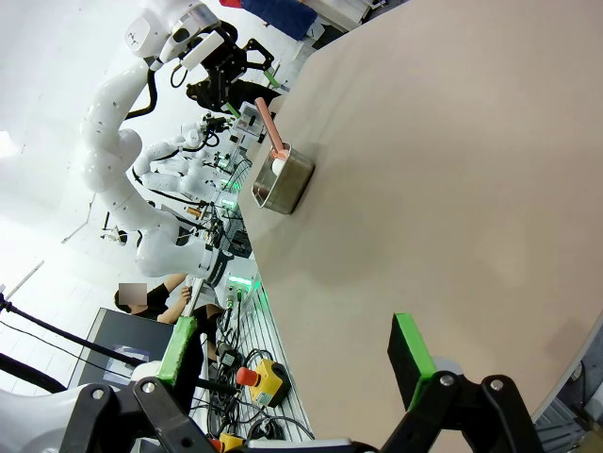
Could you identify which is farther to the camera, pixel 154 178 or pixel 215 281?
pixel 154 178

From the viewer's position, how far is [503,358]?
17.5cm

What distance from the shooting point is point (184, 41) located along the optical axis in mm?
495

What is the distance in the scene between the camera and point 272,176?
0.75 m

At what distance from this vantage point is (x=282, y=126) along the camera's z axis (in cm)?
102.1

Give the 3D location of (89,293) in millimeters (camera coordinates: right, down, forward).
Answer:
(-2956, 827, 4047)

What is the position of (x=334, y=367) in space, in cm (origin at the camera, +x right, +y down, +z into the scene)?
(3.2, 13.6, 32.8)

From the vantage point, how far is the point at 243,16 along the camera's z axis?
4.47m

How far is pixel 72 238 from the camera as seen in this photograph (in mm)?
4460

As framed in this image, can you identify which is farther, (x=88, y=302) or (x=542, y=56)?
(x=88, y=302)

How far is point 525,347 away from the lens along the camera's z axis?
0.17 metres

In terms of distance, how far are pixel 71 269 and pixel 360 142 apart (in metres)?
5.06

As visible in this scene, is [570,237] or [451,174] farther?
[451,174]

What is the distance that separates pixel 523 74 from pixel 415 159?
0.484 feet

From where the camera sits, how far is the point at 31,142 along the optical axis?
3.92 metres

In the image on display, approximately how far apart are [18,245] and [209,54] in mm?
5123

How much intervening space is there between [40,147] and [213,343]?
484.2 cm

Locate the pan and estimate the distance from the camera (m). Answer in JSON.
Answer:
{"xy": [284, 184], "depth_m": 0.583}
